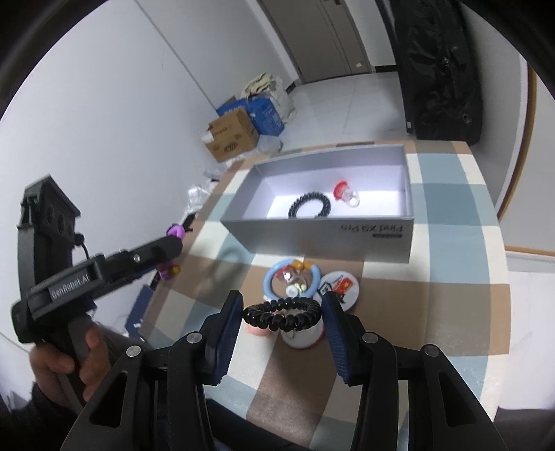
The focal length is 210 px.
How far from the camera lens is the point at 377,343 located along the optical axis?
6.8 centimetres

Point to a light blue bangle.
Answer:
(269, 279)

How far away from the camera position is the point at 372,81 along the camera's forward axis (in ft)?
4.84

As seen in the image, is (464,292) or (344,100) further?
(344,100)

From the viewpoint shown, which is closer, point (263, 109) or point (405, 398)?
point (405, 398)

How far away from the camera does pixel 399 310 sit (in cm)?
15.0

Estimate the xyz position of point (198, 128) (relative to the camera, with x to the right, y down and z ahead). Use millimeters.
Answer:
(-515, -682, 1095)

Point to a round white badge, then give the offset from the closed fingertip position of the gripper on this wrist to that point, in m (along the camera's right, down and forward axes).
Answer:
[342,286], offset (0.050, 0.003, 0.050)

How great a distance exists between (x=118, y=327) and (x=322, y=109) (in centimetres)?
190.9

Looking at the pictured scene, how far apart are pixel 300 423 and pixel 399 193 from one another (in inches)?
9.79

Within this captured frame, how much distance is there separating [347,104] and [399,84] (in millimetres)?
636

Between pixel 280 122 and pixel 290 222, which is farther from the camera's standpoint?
pixel 280 122

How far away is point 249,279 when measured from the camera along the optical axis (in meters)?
0.23

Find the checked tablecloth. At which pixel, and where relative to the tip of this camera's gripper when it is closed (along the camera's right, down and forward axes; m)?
(434,330), offset (0.117, 0.033, -0.003)

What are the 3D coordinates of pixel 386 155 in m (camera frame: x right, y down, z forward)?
(0.104, -0.086, 0.186)

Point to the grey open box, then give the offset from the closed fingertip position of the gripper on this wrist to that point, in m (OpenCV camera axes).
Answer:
(312, 239), offset (0.024, -0.037, 0.057)

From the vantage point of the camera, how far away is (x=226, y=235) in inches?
11.67

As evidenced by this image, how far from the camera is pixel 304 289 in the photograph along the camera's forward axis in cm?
19.2

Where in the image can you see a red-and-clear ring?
[345,194]

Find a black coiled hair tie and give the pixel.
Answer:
(282, 314)

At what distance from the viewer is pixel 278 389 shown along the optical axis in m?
0.15

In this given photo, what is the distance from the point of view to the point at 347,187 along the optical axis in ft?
0.77

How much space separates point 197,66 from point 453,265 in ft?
5.22
